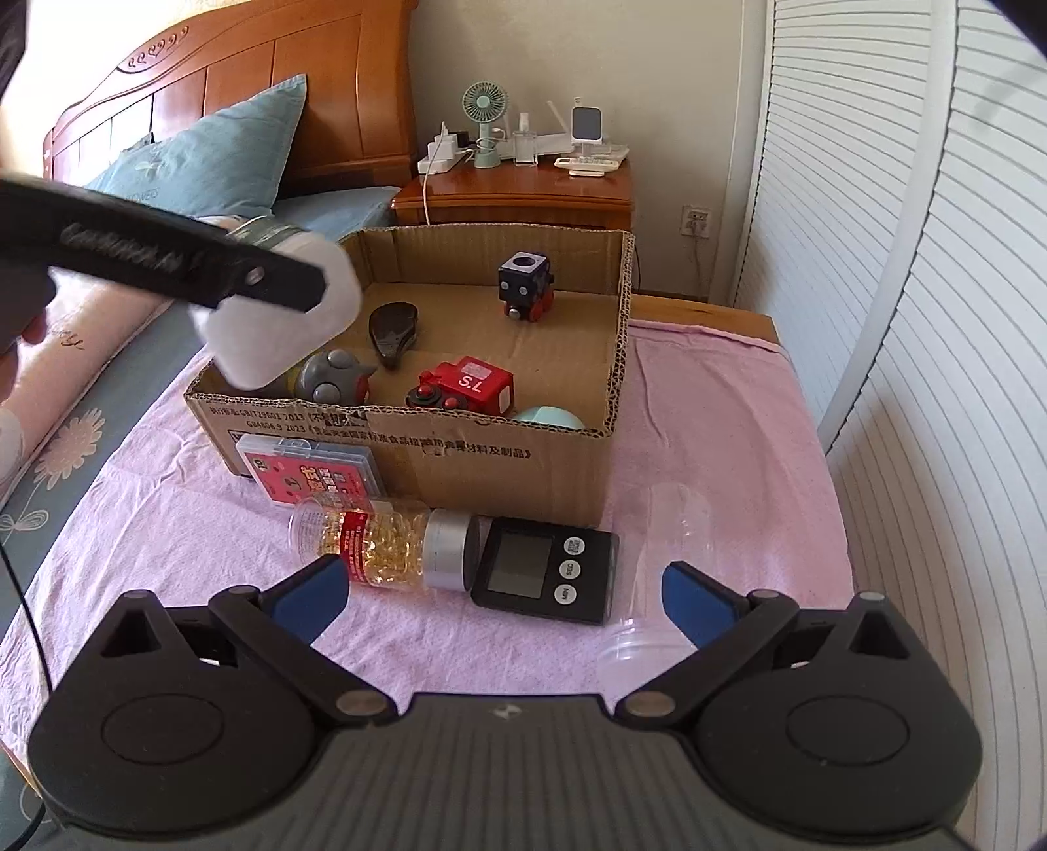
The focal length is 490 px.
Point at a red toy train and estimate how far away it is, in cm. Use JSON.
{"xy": [468, 387], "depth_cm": 28.3}
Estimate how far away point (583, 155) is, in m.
0.922
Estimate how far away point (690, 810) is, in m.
0.035
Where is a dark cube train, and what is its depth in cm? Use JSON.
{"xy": [523, 284], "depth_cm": 35.0}
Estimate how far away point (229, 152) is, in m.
0.809
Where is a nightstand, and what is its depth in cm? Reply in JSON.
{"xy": [516, 194], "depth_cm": 83.5}
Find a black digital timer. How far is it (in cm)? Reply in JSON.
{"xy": [546, 569], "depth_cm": 24.0}
